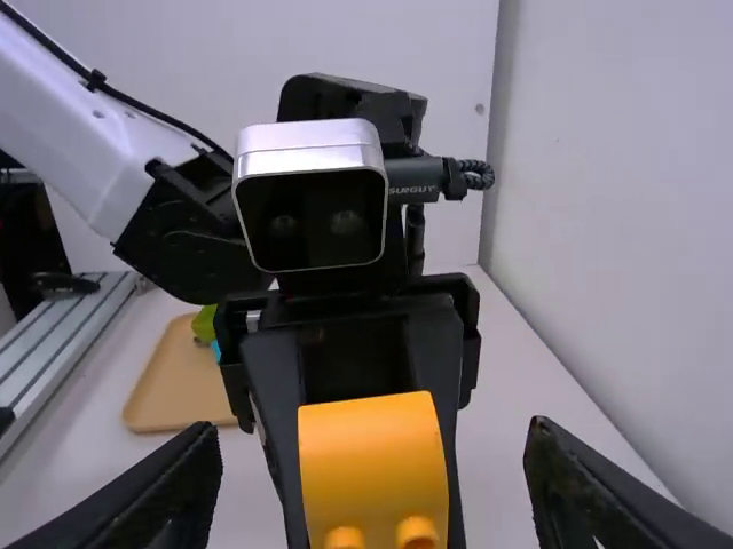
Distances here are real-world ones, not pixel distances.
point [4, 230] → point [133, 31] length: 39 inches
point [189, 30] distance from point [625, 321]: 29 inches
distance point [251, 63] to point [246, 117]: 3 inches
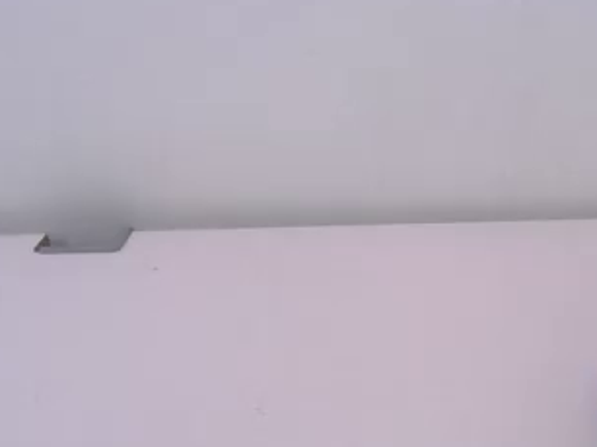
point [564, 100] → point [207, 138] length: 11 inches
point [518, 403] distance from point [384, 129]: 10 inches
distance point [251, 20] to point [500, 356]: 12 inches
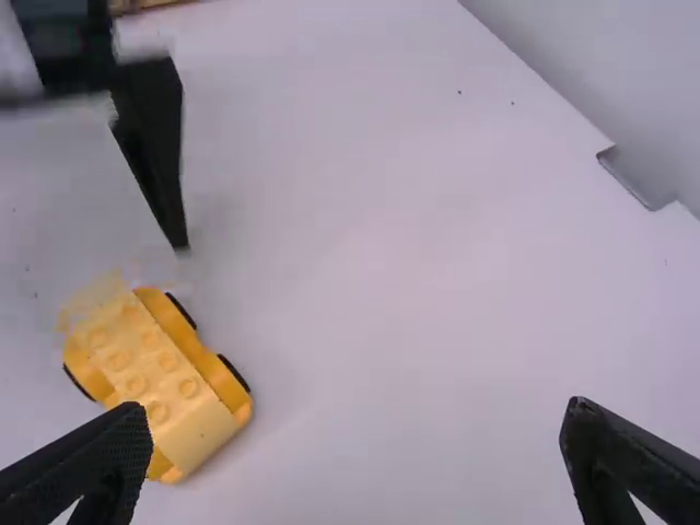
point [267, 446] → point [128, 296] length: 4 inches
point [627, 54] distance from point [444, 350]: 12 inches
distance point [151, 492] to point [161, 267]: 5 inches
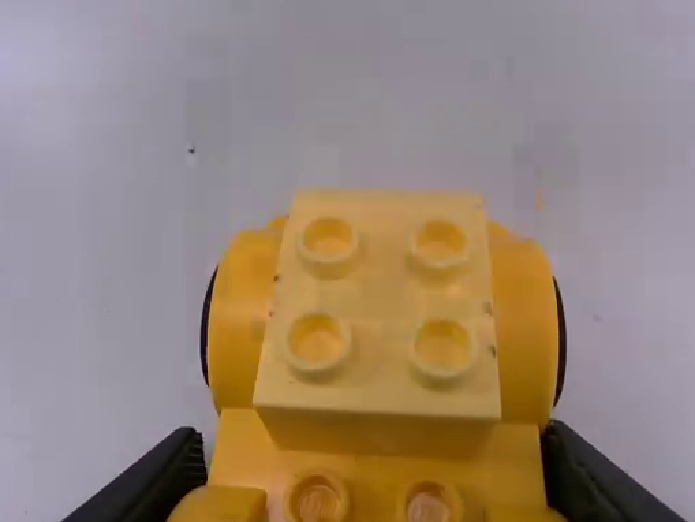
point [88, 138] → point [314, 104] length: 3 inches
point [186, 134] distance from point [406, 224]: 4 inches
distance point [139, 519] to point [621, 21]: 7 inches
